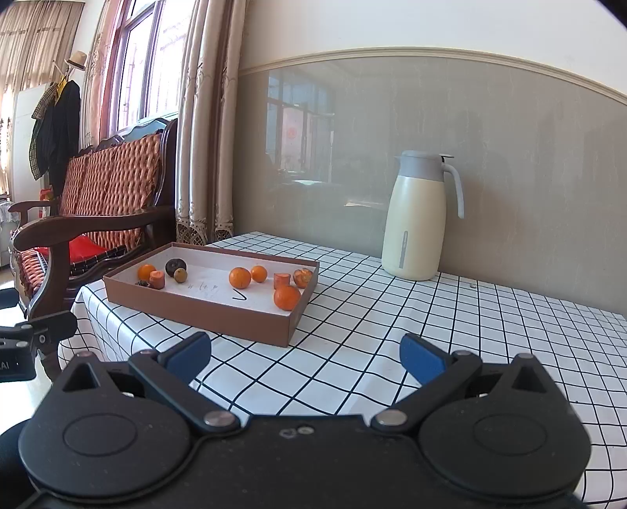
Looking at this photo, what's the depth of the surface at x=450, y=223, in m? Leave out the unit.
0.641
Need depth of the surface at x=341, y=442 from the camera. Answer in m. Leave out the unit.
0.050
how far is the surface at x=256, y=58 from the surface at x=450, y=223 in real life
Answer in m. Leave out the unit.
0.799
Guess how far the surface at x=326, y=278 is from the lens. Answer in m. Leave out the unit.
0.591
Which of these is closer to the viewer: the surface at x=256, y=58 or the surface at x=446, y=43?
surface at x=446, y=43
How much distance separates the camera from the surface at x=377, y=199, in m? Leave out the unit.
0.723
